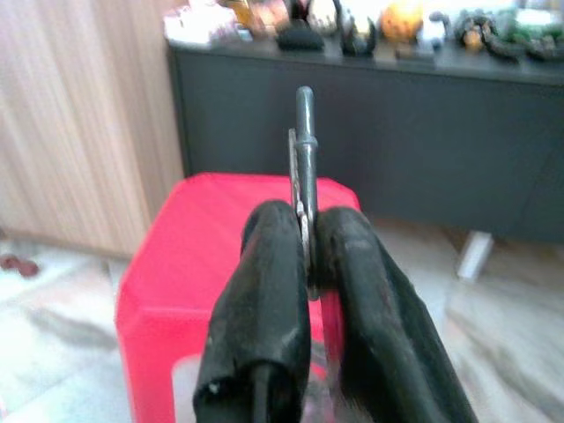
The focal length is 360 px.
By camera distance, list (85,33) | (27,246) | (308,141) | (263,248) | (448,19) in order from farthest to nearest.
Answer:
1. (27,246)
2. (448,19)
3. (85,33)
4. (308,141)
5. (263,248)

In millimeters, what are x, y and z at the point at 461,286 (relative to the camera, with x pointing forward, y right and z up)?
(918, 476, -215)

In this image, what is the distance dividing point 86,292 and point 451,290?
3.021 feet

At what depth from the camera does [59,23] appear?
0.58 meters

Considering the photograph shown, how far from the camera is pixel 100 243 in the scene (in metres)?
0.87

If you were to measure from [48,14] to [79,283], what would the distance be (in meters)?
0.62

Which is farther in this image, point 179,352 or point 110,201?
point 110,201

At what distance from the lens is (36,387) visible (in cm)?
68.9

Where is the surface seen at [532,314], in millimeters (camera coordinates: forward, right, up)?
(852, 616, -266)

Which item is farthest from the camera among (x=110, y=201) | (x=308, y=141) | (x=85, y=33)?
(x=110, y=201)

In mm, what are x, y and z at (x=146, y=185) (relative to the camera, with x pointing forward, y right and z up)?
(744, -276, 40)

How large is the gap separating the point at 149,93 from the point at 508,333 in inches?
37.27

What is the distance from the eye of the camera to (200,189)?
48.0 centimetres

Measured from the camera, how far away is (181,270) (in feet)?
1.17

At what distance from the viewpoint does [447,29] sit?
88.3 cm

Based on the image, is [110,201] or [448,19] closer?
[110,201]

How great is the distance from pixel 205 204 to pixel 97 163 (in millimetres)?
404

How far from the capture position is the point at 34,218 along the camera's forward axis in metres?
0.88

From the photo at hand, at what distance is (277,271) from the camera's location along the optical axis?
6.3 cm

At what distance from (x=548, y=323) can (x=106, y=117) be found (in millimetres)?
1070

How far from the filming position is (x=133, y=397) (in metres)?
0.38

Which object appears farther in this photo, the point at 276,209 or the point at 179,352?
the point at 179,352

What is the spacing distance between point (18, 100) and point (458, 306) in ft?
3.49
